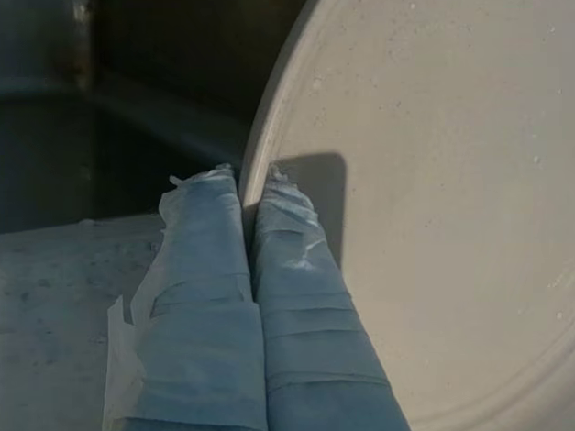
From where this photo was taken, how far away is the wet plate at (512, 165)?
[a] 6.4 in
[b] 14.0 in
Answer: [a]
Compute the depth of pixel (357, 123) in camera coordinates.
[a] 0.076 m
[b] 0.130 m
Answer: [b]
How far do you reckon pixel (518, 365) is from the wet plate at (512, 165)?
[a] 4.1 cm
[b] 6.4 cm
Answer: [b]
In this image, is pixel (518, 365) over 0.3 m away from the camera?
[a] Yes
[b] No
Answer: [b]
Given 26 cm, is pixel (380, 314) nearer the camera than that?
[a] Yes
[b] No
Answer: [a]
